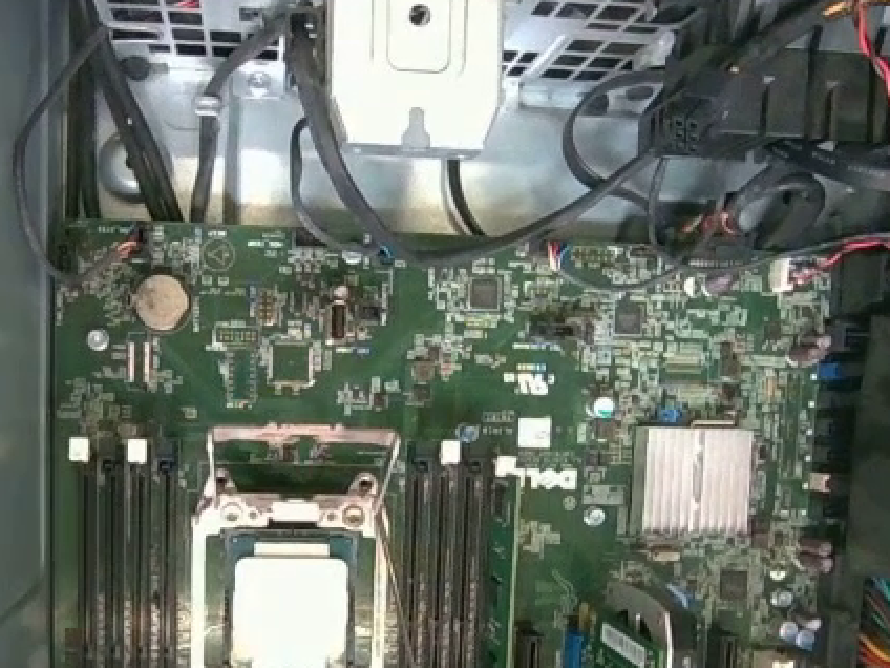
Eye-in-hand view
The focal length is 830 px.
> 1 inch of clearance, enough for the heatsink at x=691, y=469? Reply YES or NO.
NO
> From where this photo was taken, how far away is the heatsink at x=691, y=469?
0.328 meters
